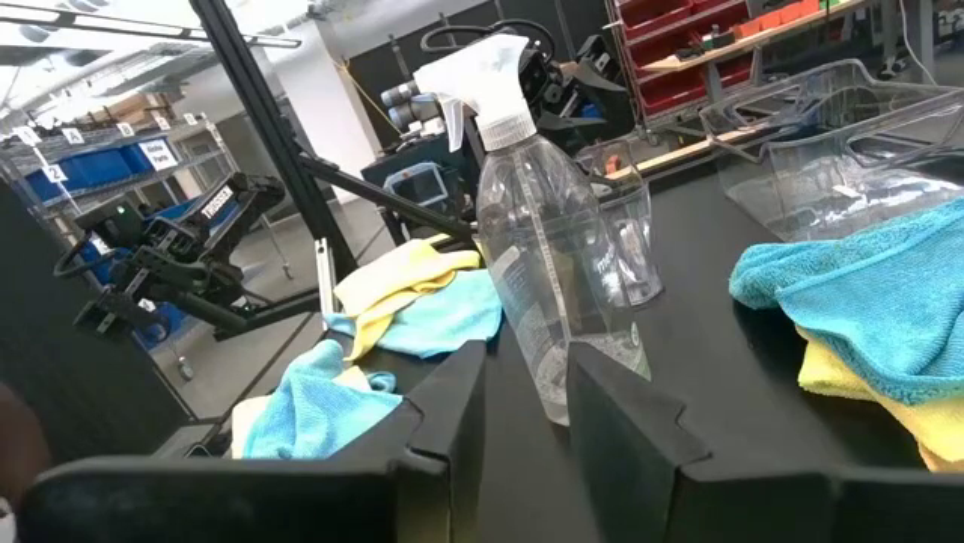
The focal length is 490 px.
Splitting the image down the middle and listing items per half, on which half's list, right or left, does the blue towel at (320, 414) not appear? Right.
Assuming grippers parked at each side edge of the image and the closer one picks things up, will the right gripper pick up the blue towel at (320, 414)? No.
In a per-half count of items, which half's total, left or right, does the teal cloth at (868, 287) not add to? Left.
